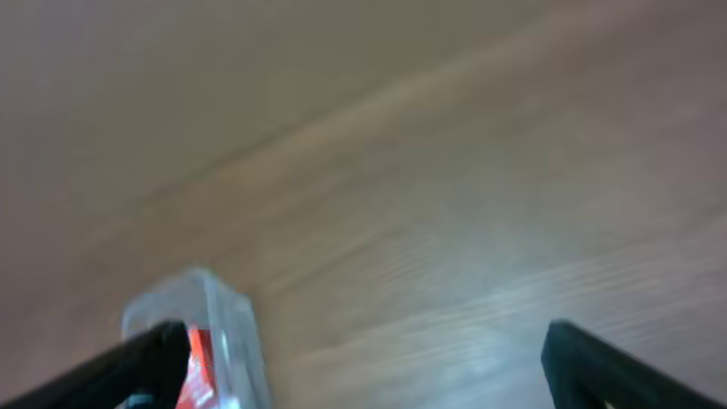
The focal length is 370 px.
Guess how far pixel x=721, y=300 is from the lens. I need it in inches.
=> It's about 13.0 in away.
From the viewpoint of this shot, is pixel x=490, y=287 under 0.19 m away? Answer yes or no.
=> No
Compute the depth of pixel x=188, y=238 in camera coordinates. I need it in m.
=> 0.602 m.
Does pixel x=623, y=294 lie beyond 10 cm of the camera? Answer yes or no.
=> Yes
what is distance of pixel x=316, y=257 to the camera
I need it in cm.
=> 49.9 cm, roughly.
